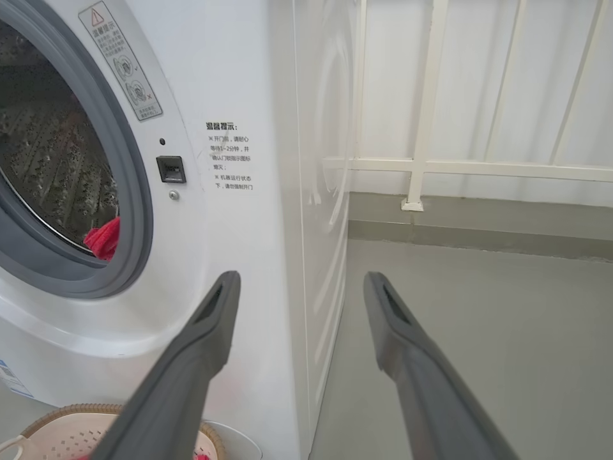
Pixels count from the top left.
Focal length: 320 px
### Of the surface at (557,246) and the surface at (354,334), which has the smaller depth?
Looks like the surface at (354,334).

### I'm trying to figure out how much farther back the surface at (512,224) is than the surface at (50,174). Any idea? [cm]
Roughly 52.3 cm farther from the camera.

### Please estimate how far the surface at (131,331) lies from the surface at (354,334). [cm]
I get 46.2 cm.

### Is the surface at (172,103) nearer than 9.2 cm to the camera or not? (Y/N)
N

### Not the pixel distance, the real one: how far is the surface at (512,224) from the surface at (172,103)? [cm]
Estimated: 107.5 cm.

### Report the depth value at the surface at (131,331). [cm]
I'd say 35.9 cm.

